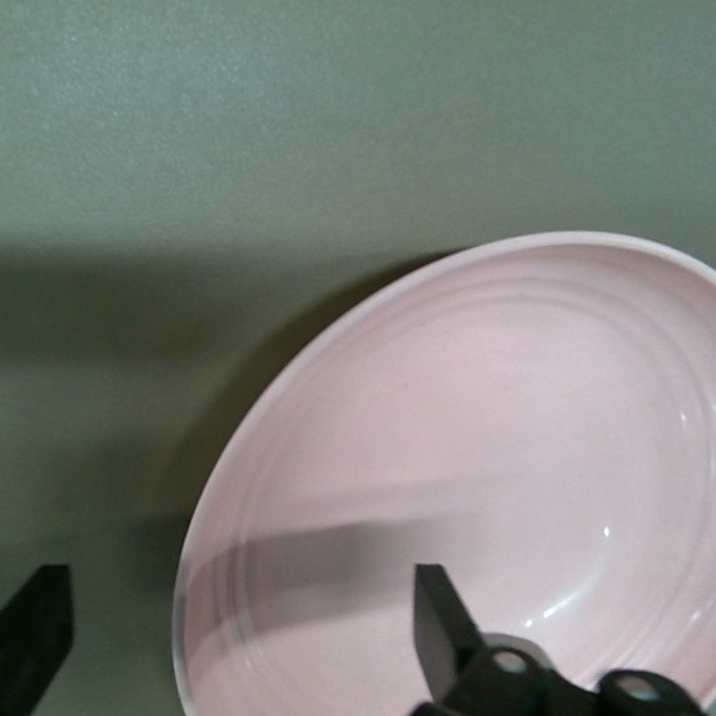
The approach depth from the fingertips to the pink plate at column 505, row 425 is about 1.5 centimetres.
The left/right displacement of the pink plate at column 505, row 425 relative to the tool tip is 7.7 centimetres right.
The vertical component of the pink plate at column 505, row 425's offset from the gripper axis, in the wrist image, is 4.0 centimetres up.
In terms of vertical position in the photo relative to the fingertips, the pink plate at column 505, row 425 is further up.
